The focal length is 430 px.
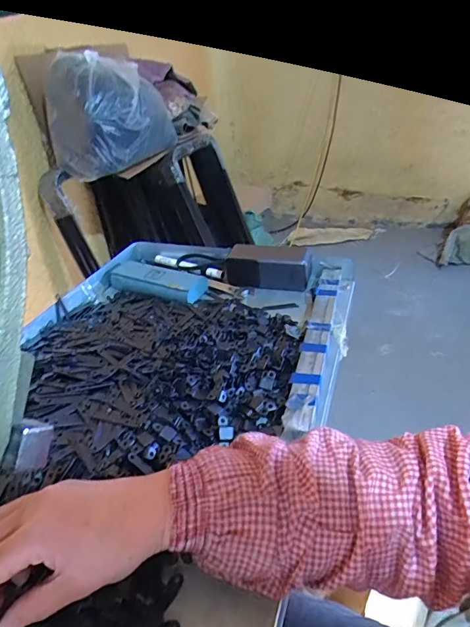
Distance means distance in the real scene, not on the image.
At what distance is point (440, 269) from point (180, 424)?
2.143 meters

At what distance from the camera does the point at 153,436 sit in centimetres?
41.9

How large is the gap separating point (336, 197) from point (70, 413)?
240.4 cm

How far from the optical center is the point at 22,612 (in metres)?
0.274

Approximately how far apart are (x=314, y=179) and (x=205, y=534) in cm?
230.1

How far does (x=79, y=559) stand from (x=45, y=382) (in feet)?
0.856

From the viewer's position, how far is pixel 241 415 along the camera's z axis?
0.449 meters

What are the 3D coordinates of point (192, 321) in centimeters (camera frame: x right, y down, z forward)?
(-6.0, 1.1, 60.4)

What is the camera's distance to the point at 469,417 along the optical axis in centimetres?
174.8

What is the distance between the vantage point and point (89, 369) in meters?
0.503

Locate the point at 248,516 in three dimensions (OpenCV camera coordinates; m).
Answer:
(0.009, 0.139, 0.294)

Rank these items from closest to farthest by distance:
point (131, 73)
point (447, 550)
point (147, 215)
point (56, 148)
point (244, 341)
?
point (447, 550), point (244, 341), point (131, 73), point (56, 148), point (147, 215)

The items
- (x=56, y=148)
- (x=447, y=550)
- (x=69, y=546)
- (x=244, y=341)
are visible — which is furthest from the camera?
(x=56, y=148)

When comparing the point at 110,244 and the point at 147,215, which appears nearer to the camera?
the point at 147,215

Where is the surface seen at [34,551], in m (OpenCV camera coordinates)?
(-0.122, 0.145, 0.262)

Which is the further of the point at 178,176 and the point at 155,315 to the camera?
the point at 178,176

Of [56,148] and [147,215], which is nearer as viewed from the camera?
[56,148]

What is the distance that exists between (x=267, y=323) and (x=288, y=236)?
210.3 cm

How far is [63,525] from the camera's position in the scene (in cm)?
26.6

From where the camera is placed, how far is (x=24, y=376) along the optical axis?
20.2 cm

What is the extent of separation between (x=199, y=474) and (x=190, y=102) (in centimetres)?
149.0

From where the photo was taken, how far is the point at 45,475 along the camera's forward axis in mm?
391

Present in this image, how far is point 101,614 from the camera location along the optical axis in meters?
0.304
